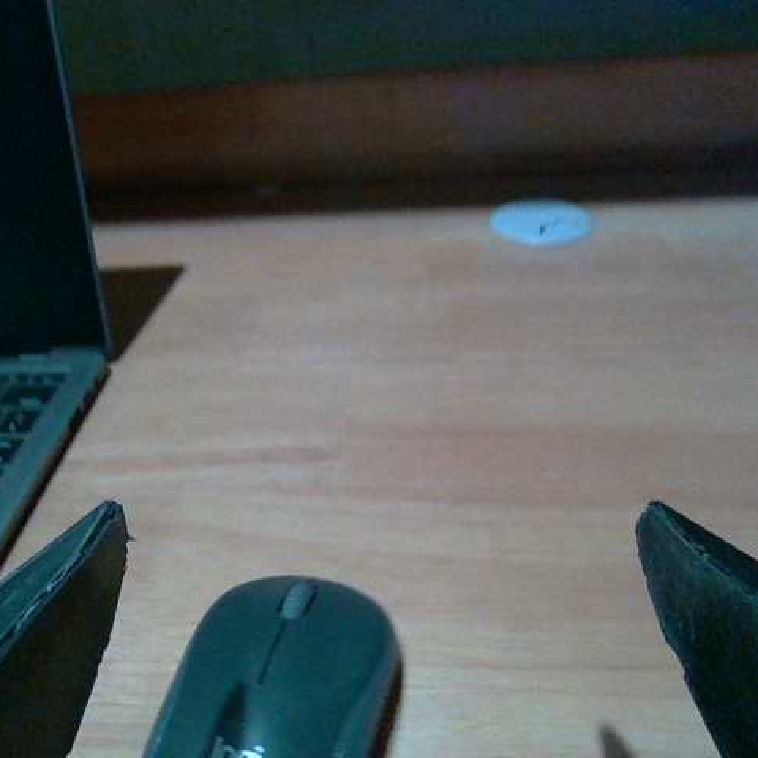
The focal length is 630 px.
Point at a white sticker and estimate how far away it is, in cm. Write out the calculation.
Position in the image: (542, 221)
Edges: (490, 223), (591, 223)
Apparent size = 591 - 490 = 101 px
True size ≈ 6.9 cm
Depth = focal length · true size / apparent size = 630 · 6.9 / 101 = 43.0 cm
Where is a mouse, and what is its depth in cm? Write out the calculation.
Position in the image: (280, 671)
Edges: (179, 667), (400, 667)
Apparent size = 400 - 179 = 221 px
True size ≈ 5.8 cm
Depth = focal length · true size / apparent size = 630 · 5.8 / 221 = 16.5 cm
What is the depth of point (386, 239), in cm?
44.0
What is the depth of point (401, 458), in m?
0.263
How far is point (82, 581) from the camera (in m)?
0.085
